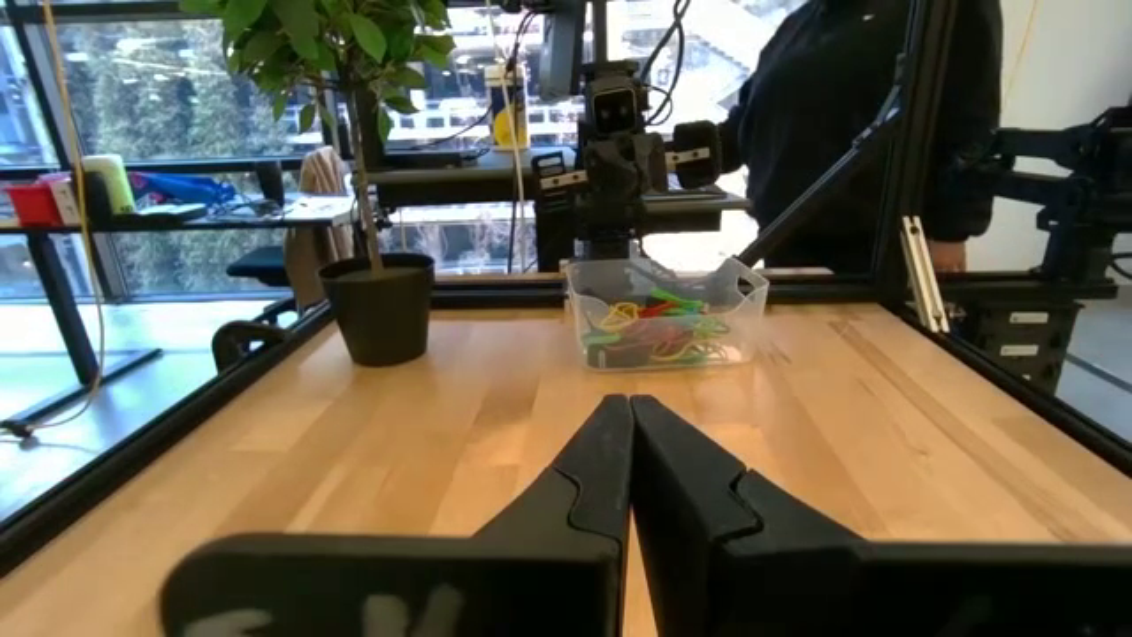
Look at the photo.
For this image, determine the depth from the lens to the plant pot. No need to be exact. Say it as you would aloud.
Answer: Fifty-seven centimetres.
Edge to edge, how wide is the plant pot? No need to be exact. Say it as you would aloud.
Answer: Nine centimetres.
